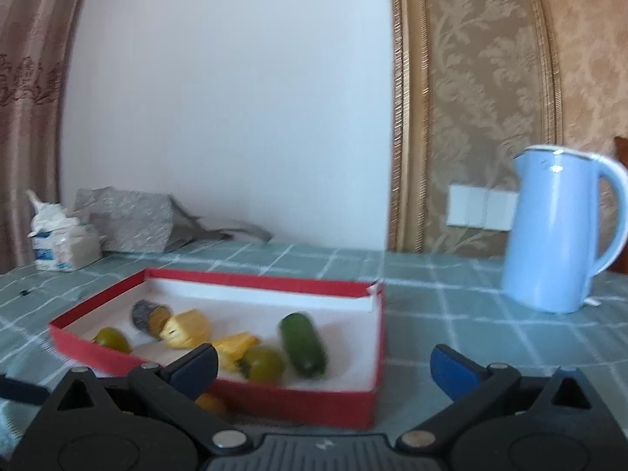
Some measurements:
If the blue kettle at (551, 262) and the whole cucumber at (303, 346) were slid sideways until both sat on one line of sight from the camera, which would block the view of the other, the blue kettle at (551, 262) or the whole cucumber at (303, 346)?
The whole cucumber.
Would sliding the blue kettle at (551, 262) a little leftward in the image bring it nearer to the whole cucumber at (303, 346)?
Yes.
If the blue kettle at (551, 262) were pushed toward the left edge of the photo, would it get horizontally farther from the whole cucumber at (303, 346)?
No.
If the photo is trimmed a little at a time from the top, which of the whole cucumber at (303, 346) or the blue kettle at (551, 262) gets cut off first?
The blue kettle.
